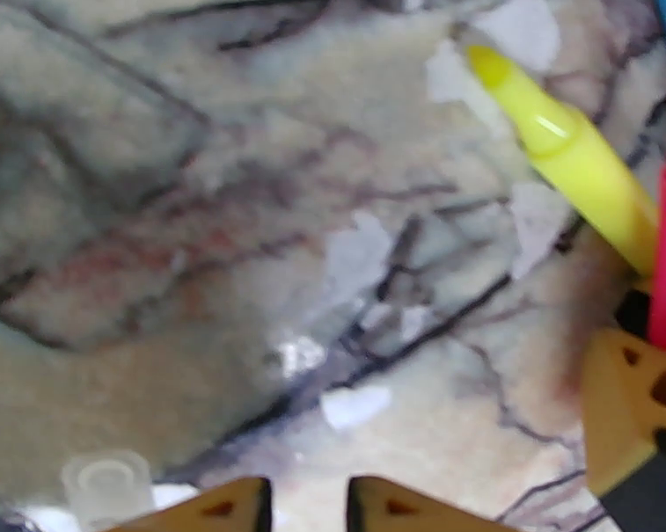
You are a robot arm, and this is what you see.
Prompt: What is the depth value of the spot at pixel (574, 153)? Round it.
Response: About 11cm.

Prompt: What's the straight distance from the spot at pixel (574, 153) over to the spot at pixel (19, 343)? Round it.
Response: They're about 11cm apart.

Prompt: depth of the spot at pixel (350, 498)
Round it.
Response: Roughly 8cm.

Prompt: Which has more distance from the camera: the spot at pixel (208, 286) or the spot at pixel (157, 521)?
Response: the spot at pixel (208, 286)

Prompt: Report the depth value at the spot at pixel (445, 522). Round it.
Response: Looks like 7cm.

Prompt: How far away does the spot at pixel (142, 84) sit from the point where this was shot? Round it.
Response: Its depth is about 8cm.

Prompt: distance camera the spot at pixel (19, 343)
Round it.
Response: Its depth is about 8cm.

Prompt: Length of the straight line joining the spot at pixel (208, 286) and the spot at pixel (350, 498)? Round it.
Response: Roughly 4cm in a straight line.

